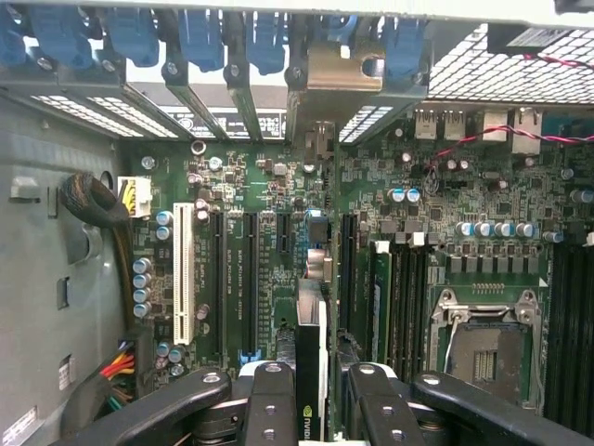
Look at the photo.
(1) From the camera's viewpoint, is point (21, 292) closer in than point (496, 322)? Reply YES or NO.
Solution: YES
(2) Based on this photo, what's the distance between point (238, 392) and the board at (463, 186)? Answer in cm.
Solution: 18.7 centimetres
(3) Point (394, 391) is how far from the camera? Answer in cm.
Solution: 9.4 centimetres
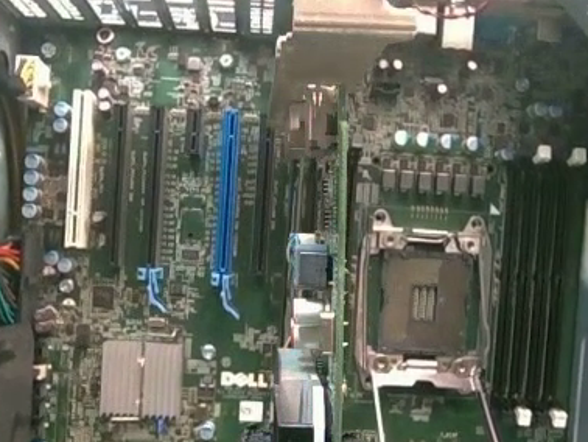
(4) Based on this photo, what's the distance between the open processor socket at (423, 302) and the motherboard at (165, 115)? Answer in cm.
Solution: 18.0 centimetres
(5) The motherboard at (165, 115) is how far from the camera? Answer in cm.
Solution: 34.3 centimetres
